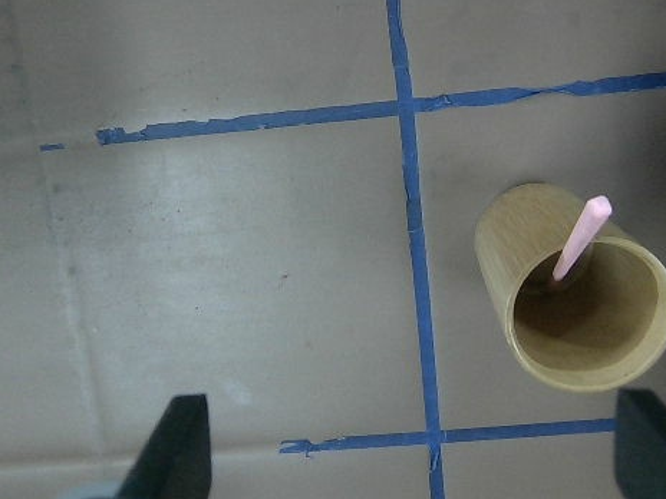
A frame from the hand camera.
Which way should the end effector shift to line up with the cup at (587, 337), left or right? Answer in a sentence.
To center on the cup at (587, 337), the arm must translate right.
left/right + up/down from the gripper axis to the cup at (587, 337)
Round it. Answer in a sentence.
The alignment correction needed for the cup at (587, 337) in the gripper frame is 5 in right and 2 in down.
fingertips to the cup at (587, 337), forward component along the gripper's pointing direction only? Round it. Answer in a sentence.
Along the gripper's pointing direction, the cup at (587, 337) lies ahead of the fingertips by 8 in.
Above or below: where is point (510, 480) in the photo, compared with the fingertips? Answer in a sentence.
Point (510, 480) appears below the fingertips in the photo.
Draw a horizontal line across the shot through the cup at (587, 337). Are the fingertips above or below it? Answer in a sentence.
In the shot, the fingertips are below the cup at (587, 337).
